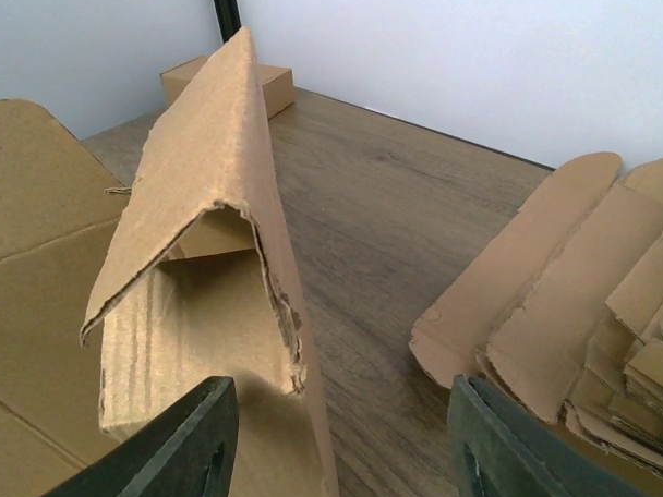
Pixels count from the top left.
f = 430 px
Operator: Not the pixel distance, the real one: how far is the surface at column 282, row 204 from the surface at column 39, row 5, in metres? Roughly is fine. Tell me briefly.
Robot: Estimated: 0.45 m.
Operator: How far into the scene is the surface at column 39, row 5, counting from the camera, in metres? Roughly is fine. Tell me briefly.
Robot: Close to 0.57 m.
Operator: Depth of the surface at column 349, row 455 from the viewer, in metres? Roughly is fine. Tell me briefly.
Robot: Estimated at 0.26 m.
